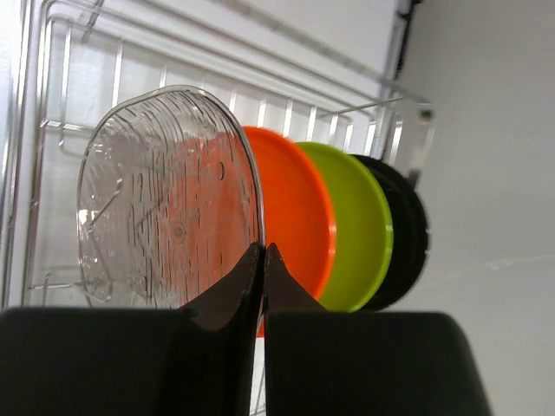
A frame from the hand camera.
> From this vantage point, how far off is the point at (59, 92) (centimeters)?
22.8 centimeters
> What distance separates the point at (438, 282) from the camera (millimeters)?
453 millimeters
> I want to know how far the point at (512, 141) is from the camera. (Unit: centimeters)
39.2 centimeters
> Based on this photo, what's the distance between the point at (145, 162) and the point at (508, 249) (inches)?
15.9 inches
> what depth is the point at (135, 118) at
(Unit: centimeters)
18.3 centimeters
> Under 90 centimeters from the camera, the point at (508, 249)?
Yes
